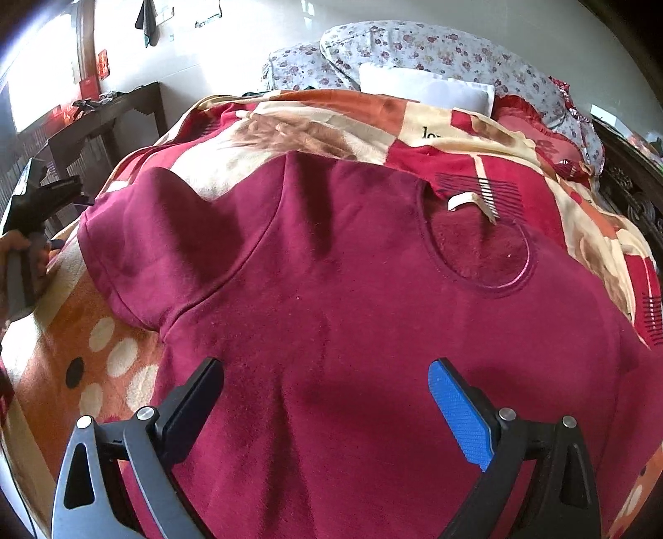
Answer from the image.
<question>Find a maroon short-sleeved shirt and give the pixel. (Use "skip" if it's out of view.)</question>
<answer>[352, 290]</answer>
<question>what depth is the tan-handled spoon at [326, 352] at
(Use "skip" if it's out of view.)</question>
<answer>skip</answer>
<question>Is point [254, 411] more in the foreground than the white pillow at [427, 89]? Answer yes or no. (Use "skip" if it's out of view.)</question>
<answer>yes</answer>
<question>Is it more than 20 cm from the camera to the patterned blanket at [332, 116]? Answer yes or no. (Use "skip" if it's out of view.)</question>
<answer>yes</answer>
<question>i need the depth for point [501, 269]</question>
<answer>14.2 cm</answer>
